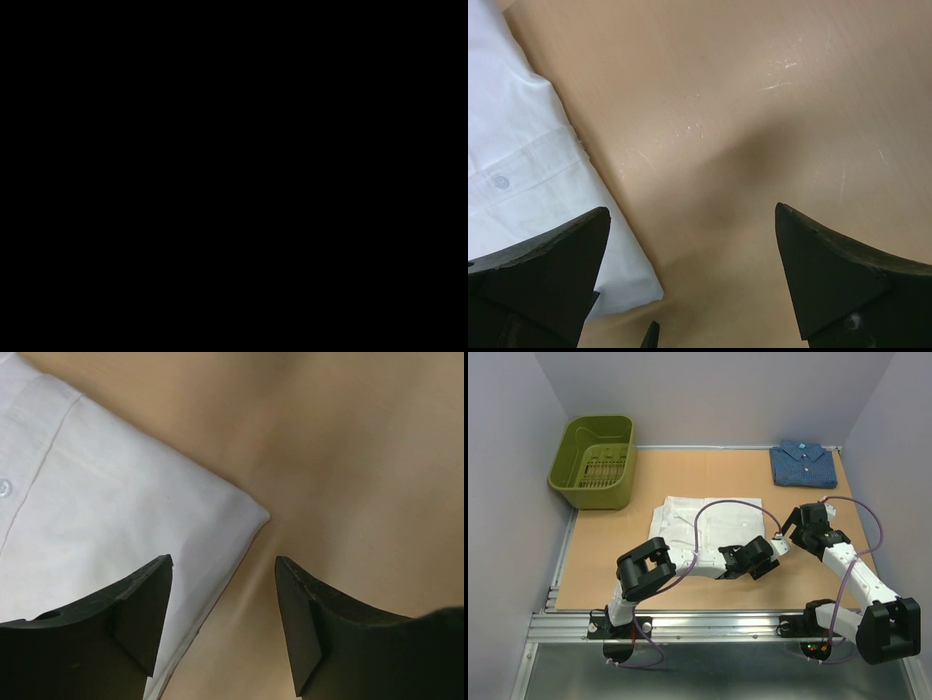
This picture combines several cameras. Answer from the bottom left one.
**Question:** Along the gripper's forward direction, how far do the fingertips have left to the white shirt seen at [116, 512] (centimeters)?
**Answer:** Counting only the direction the gripper points, the white shirt seen at [116, 512] is ahead of the jaw tips by 4.0 centimeters.

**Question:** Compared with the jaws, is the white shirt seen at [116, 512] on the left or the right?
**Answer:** In the photo, the white shirt seen at [116, 512] is found to the left of the gripper.

